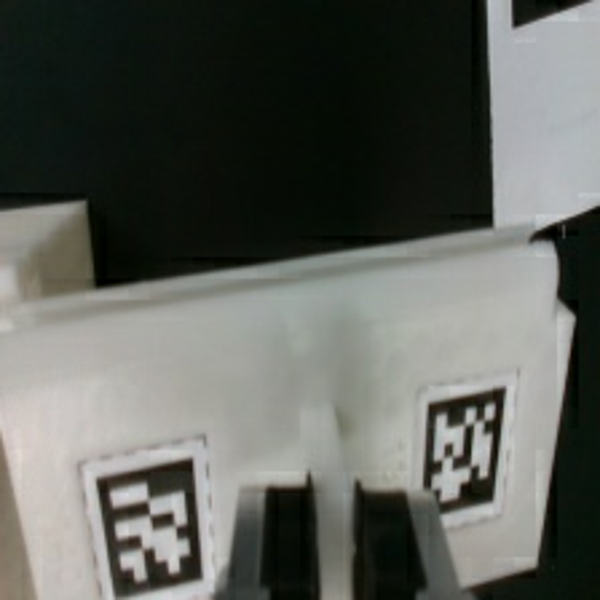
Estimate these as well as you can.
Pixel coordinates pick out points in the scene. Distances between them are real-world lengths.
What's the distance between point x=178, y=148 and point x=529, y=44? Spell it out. Fourteen centimetres
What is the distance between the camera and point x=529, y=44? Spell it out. Seventeen centimetres
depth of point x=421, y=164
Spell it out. Seventeen centimetres
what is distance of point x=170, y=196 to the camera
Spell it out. Sixteen centimetres
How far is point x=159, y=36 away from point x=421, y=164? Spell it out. Ten centimetres
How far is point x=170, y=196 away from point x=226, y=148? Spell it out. Two centimetres
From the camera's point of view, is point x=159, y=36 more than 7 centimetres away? Yes
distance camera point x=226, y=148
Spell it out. Sixteen centimetres
